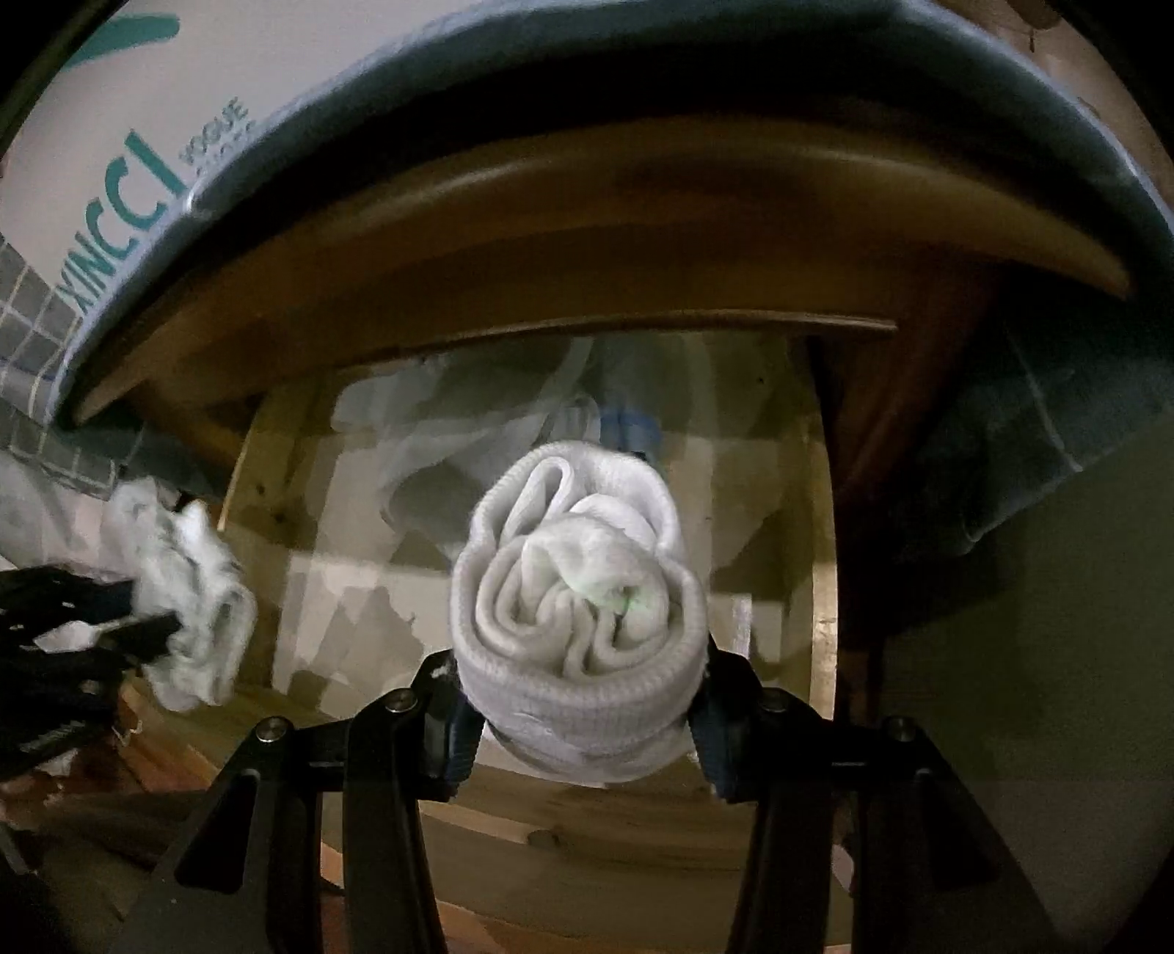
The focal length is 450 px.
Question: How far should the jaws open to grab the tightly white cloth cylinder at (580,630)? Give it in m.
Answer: Roughly 0.050 m.

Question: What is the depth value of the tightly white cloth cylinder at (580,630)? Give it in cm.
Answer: Roughly 8.3 cm.

